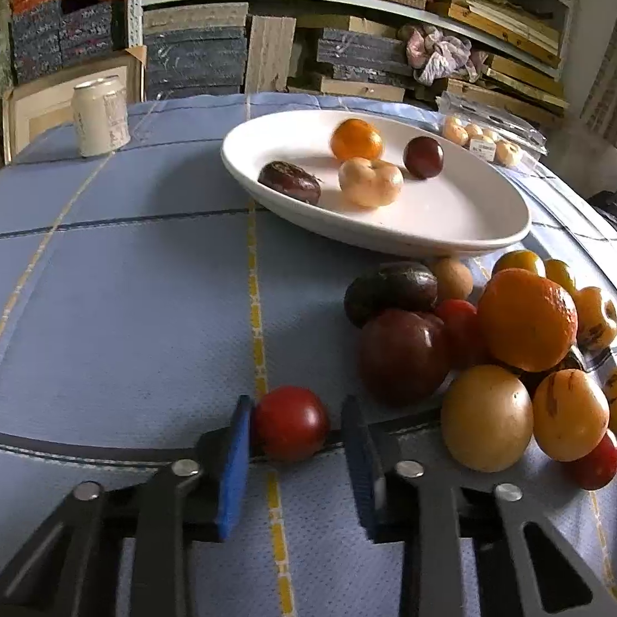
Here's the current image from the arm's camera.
Teleop here, how wide is the small red tomato at 291,422 so I can set the jaws? Tell me briefly.
Looks like 2.6 cm.
Which of the blue tablecloth at 106,304 and the small red tomato at 291,422 is the camera farther from? Tell me briefly.
Farther: the blue tablecloth
